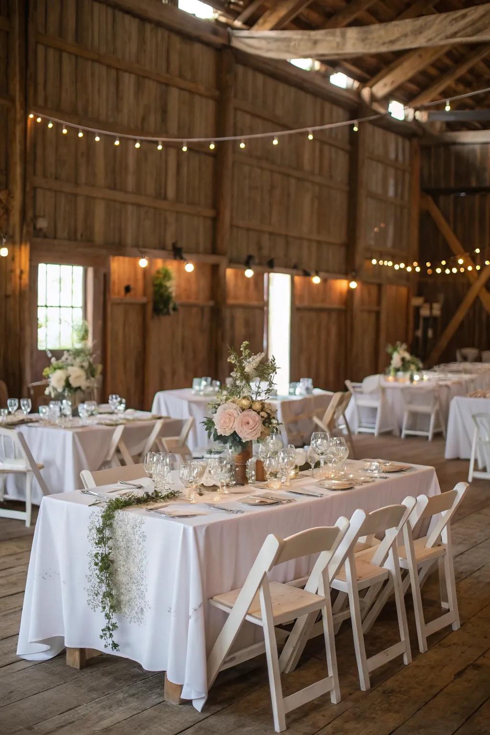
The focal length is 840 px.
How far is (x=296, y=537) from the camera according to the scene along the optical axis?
3.16m

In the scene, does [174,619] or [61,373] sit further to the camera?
[61,373]

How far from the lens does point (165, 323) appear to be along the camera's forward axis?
1133 centimetres

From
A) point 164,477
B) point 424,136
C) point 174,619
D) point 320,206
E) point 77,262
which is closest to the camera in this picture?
point 174,619

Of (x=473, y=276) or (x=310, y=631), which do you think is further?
(x=473, y=276)

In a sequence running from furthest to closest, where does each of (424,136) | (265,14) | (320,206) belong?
(424,136)
(320,206)
(265,14)

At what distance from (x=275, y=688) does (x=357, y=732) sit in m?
0.37

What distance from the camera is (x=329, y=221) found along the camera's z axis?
14.9 metres

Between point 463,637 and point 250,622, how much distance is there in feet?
4.32

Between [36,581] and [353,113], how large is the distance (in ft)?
43.6

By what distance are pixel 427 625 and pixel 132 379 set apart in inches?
284

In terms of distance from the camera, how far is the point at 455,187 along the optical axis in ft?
59.0

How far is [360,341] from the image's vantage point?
1608 centimetres

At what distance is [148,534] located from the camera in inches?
136

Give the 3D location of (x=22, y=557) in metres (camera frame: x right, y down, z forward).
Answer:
(-1.44, 1.22, 5.39)

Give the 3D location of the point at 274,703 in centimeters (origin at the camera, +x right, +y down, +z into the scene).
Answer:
(11, 128, 319)

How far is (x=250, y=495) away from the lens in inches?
159

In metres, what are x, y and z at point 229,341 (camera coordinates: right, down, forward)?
(-0.24, -0.39, 12.66)

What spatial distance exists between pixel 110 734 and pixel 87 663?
2.25 feet

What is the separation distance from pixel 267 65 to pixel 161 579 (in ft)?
35.3

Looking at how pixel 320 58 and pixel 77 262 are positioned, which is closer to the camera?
pixel 77 262

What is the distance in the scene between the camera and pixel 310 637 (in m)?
3.79

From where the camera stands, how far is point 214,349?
12242 mm
